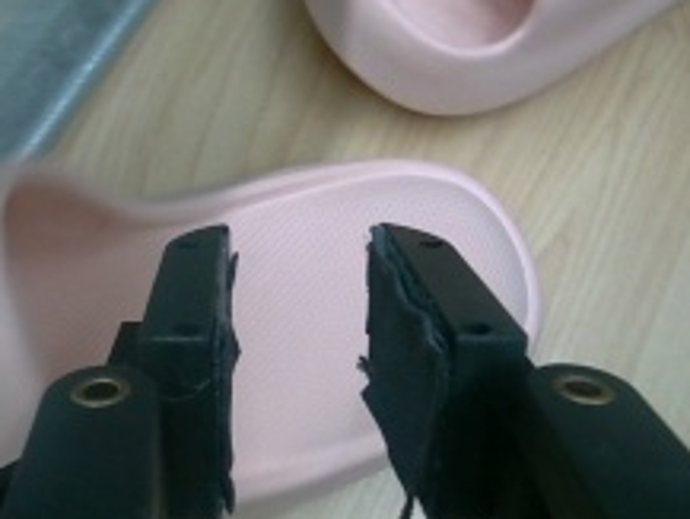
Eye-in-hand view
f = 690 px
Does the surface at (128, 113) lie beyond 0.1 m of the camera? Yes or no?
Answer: yes
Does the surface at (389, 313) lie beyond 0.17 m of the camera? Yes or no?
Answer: no
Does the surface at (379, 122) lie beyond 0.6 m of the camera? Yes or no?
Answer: no
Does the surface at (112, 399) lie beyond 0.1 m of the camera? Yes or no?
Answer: no
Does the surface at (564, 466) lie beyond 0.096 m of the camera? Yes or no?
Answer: no
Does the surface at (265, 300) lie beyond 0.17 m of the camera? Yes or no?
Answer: yes
